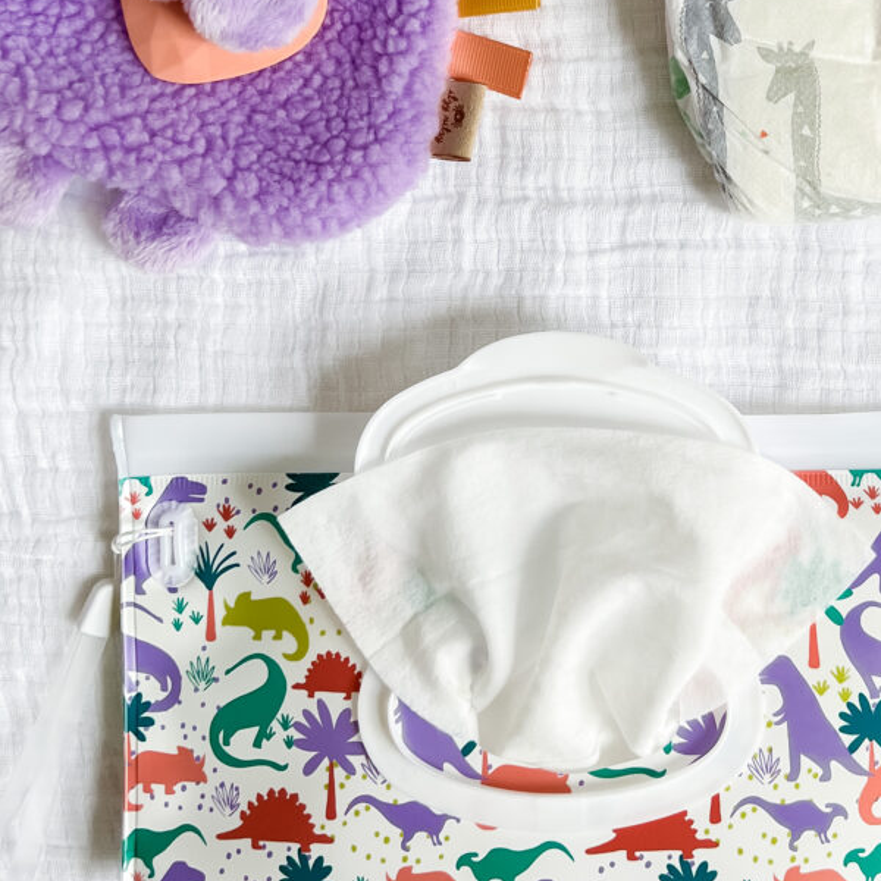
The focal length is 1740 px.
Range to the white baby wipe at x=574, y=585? 46.5 cm
